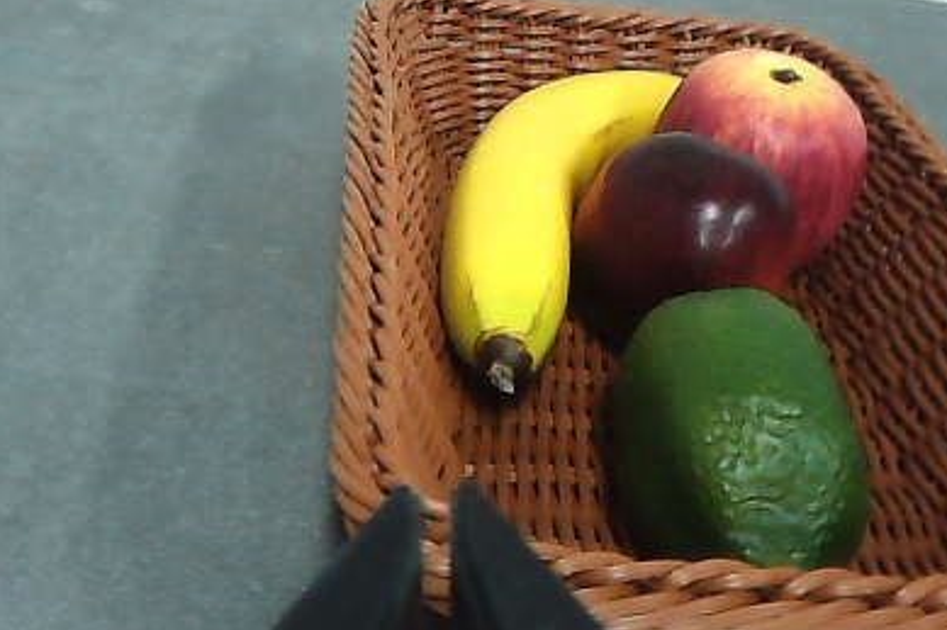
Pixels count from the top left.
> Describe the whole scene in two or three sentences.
A brown woven basket sits on a grey surface and holds a yellow banana, a green avocado, a dark reddish-purple round fruit and a red and yellow fruit. The two dark tips of a gripper reach in from the bottom edge, near the basket's rim.
> how far ahead of the gripper tips is the banana seen at (522, 225) along its axis
(in mm)
190
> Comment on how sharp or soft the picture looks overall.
The picture is somewhat soft, with fine detail slightly smeared, though the main objects are still easy to make out.
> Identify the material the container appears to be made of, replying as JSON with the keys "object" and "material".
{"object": "container", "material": "woven wicker"}
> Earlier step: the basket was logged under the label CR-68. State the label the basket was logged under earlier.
The basket was logged under the label CR-68.
